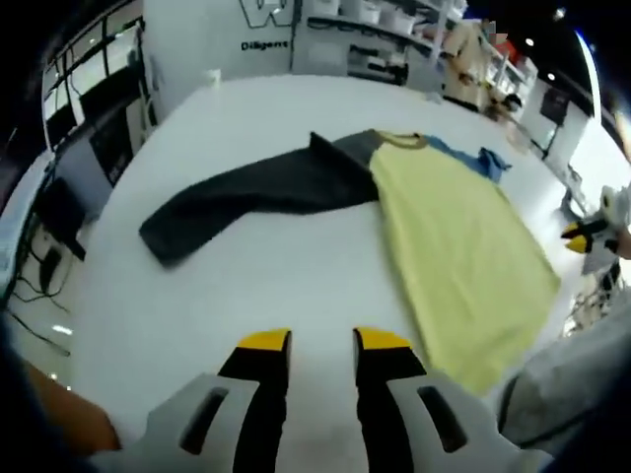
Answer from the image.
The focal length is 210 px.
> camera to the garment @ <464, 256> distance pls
21.1 centimeters
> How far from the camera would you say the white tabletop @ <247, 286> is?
17.3 centimeters
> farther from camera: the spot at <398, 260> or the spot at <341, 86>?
the spot at <341, 86>
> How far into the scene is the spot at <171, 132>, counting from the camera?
35.9 centimeters
